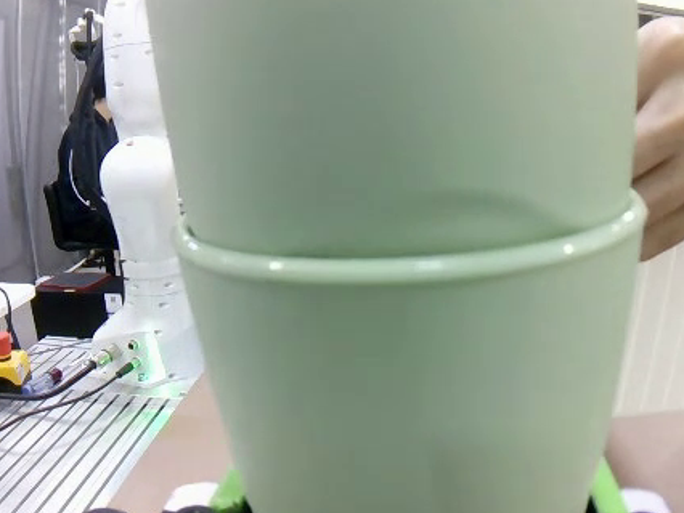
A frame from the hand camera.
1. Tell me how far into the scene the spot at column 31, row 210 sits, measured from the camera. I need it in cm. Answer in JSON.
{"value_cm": 414.8}
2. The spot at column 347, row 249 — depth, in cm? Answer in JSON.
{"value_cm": 6.7}
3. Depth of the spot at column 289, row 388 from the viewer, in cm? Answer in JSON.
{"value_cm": 7.5}
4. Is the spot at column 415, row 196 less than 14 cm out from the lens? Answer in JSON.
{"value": true}
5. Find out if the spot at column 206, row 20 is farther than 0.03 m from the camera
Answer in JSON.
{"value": true}
